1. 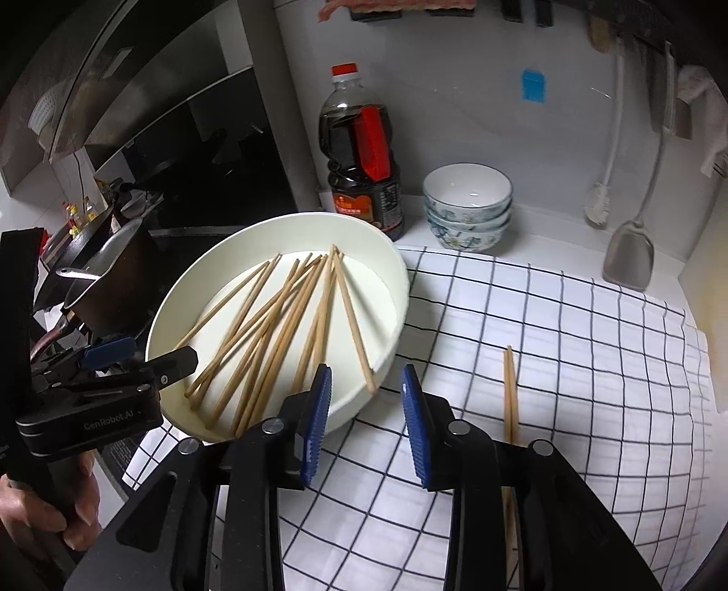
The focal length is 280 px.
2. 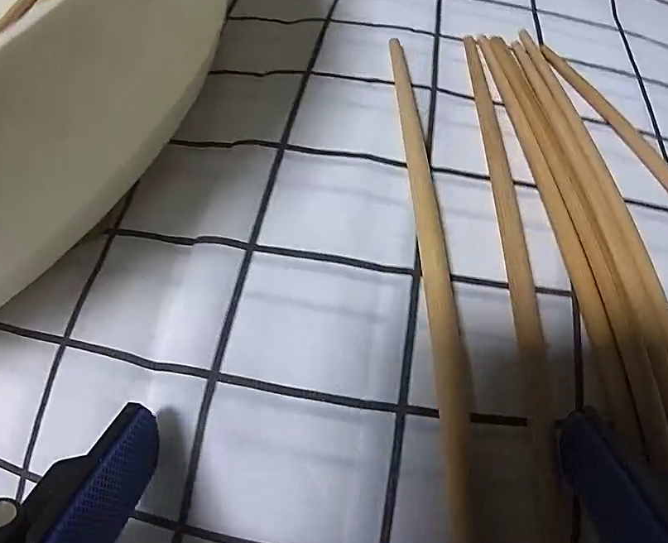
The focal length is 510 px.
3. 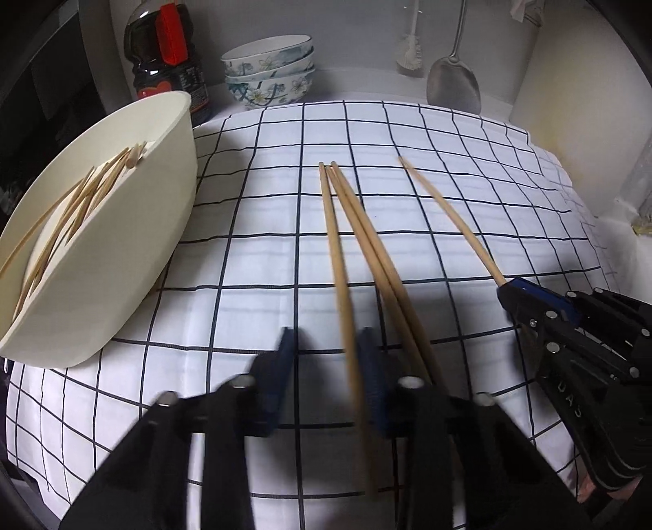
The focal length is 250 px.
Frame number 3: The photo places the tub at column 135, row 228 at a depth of 9.7 cm.
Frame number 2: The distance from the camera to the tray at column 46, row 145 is 9.8 cm.
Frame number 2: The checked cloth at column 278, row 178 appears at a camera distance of 15.6 cm.
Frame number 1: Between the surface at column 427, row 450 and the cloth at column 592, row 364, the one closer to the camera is the surface at column 427, row 450.
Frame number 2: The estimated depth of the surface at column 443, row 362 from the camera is 12.6 cm.
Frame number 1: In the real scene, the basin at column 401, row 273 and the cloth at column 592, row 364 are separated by 23.9 cm, point to point.
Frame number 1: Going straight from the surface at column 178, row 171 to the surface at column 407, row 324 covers 54.9 cm.
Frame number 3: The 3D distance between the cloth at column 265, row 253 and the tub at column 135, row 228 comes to 8.3 cm.
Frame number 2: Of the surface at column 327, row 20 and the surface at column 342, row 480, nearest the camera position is the surface at column 342, row 480.
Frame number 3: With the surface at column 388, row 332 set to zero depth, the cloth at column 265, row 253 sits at 2.6 cm.
